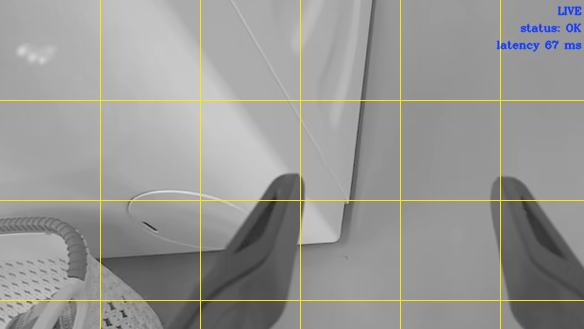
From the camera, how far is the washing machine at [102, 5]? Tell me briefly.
About 9.2 inches.
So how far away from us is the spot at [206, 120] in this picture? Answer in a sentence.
The spot at [206, 120] sits about 11.7 inches away.
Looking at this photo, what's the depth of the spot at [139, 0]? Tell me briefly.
8.9 inches.
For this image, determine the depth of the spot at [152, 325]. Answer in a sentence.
I'd say 17.3 inches.
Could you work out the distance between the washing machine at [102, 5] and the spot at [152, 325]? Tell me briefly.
Roughly 11.6 inches.
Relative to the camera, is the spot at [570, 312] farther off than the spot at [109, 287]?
no
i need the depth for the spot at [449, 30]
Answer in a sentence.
I'd estimate 21.1 inches.
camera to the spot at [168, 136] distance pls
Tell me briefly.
Somewhere near 12.5 inches.
